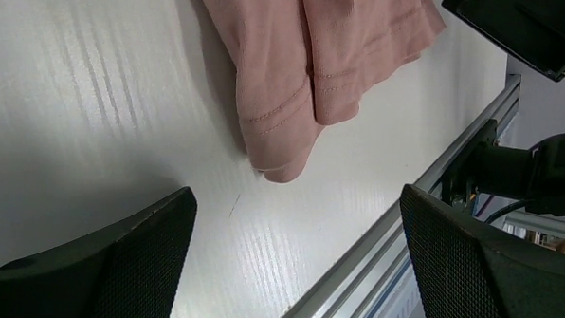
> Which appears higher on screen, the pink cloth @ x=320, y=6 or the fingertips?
the pink cloth @ x=320, y=6
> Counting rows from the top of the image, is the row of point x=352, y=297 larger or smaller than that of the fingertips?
larger
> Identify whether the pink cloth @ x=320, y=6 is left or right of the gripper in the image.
right
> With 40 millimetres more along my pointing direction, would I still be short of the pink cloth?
yes
